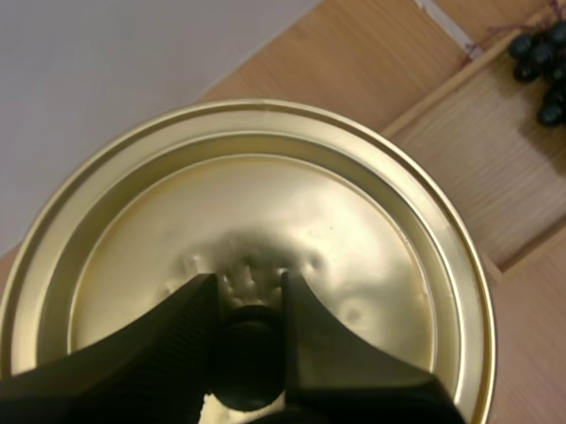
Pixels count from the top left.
Pixel (317, 78) vs pixel (412, 171): how much deeper into the scene is the first? In inches, please. Answer in JSON.
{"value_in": 8.6}

Work out whether pixel (560, 106) or pixel (128, 35) is the more distant one. Answer in JSON.
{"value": "pixel (128, 35)"}

how far away is pixel (141, 8) from the camera in this shot
In inches, please. Answer in JSON.
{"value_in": 12.5}

Between pixel (317, 78) and pixel (453, 227), what's the distance? In inches, please. Answer in JSON.
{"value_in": 10.1}

If I'm looking through this camera, how far away is pixel (405, 293)? In inches, please. Answer in JSON.
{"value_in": 5.5}

